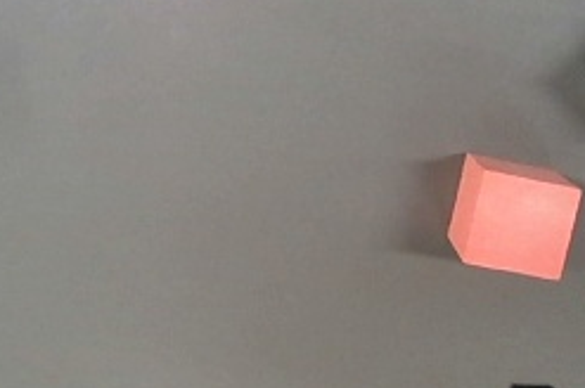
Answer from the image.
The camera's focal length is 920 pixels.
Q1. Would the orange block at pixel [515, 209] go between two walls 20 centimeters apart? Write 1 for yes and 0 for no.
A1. 1

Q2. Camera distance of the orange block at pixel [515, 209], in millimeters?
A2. 566 millimeters

